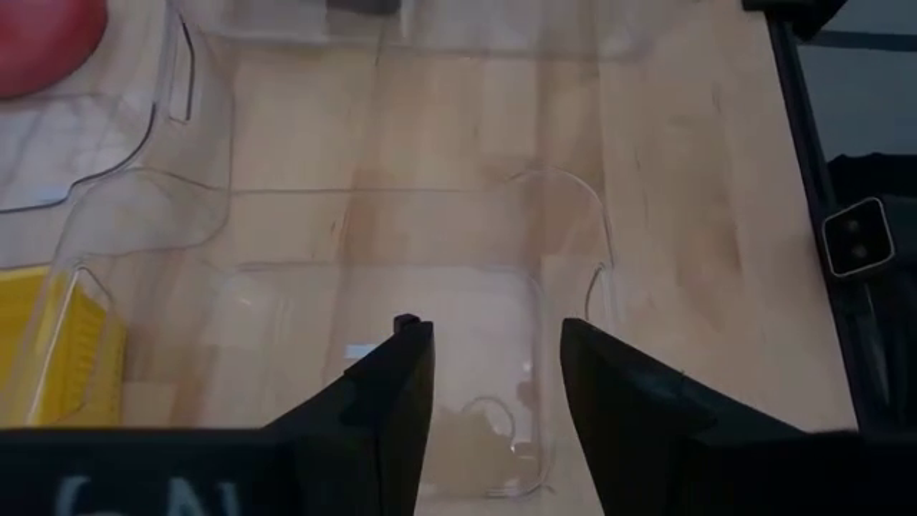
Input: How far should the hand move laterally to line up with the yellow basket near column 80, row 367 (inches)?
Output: 9.1 inches left
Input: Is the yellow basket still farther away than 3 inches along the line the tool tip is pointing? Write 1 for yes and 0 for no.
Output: 1
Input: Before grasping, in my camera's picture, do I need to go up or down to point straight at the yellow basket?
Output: down
